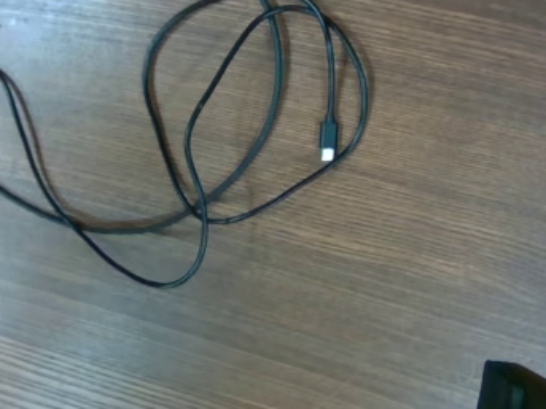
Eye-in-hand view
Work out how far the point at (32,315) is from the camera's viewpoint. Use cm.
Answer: ~36.8 cm
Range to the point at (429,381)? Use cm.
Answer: ~33.4 cm
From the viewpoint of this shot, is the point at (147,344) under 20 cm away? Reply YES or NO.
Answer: NO
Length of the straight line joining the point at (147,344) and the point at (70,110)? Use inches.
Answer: ~6.6 in
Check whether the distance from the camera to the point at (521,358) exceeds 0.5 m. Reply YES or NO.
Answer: NO
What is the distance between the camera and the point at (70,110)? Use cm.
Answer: ~32.8 cm
